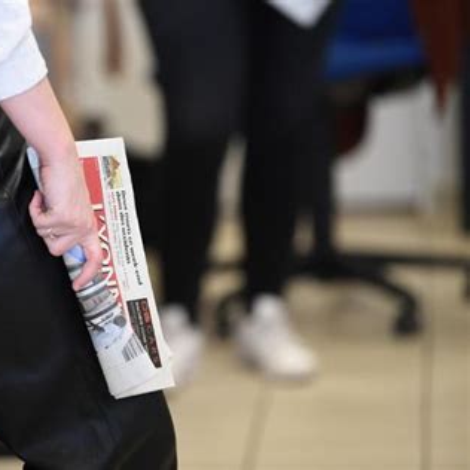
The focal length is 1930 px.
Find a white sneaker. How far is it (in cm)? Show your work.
Position in the image: (274, 342)
Edge pixels: (252, 307), (301, 380)
Apparent size = √((301 − 252)² + (380 − 307)²) = 88 px
Real size ≈ 18.1 cm
Distance = focal length × real size / apparent size = 1930 × 18.1 / 88 = 397.0 cm
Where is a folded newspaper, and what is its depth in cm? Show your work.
Position in the image: (119, 278)
Edge pixels: (95, 142), (137, 391)
Apparent size = √((137 − 95)² + (391 − 142)²) = 253 px
Real size ≈ 29.4 cm
Distance = focal length × real size / apparent size = 1930 × 29.4 / 253 = 224.3 cm
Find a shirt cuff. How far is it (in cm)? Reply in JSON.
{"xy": [12, 73], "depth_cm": 208.9}
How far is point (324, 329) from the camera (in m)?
4.424
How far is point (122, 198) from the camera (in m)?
2.254
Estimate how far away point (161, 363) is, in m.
2.266
